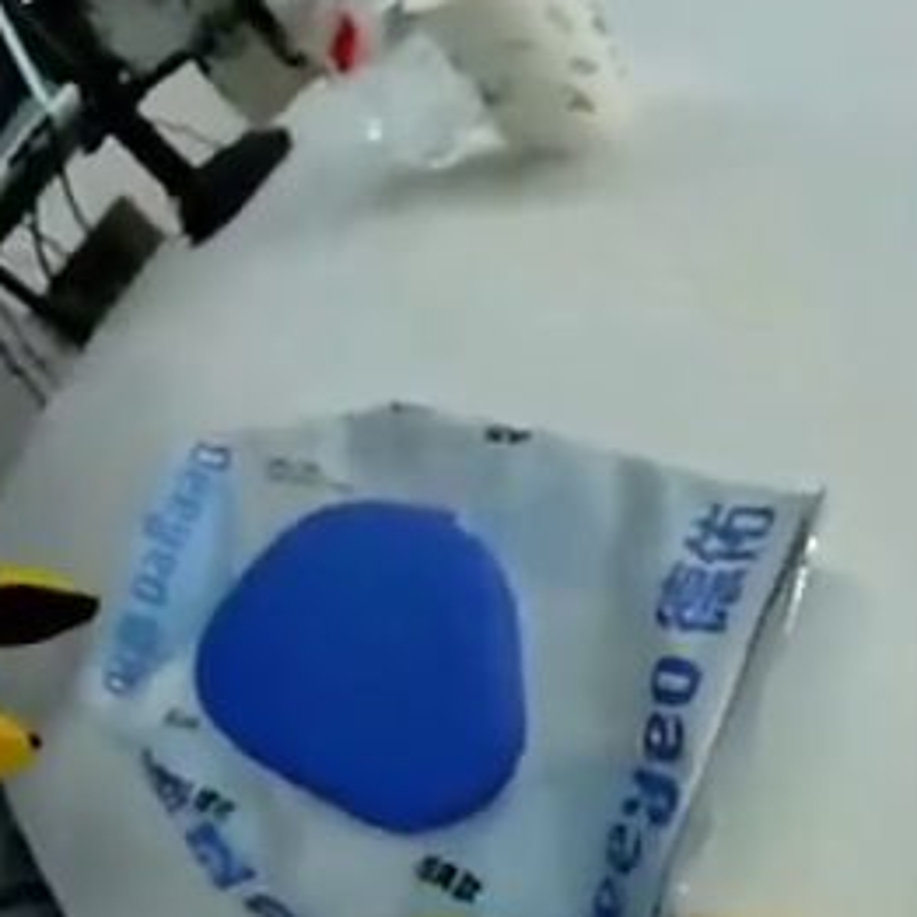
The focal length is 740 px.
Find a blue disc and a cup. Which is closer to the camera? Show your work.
Blue disc: at (362, 652), depth ≈ 16.6 cm
Cup: at (509, 8), depth ≈ 19.2 cm
Depths: 16.6 < 19.2
Answer: blue disc
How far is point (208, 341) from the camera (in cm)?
32.4
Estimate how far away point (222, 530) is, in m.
0.218
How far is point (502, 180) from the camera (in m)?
0.267
